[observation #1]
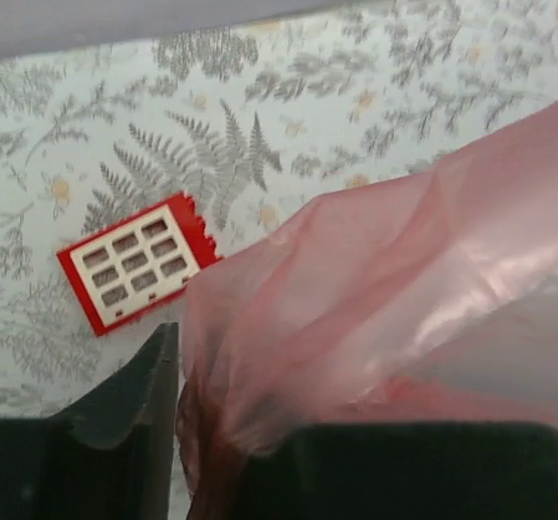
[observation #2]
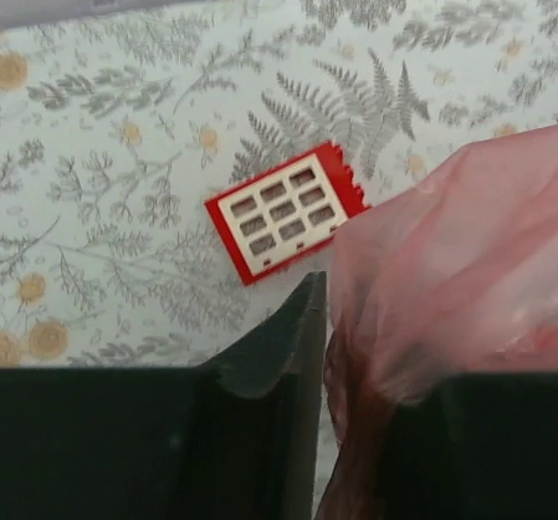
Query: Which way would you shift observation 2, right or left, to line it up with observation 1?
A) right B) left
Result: B
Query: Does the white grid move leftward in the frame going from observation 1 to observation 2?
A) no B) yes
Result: A
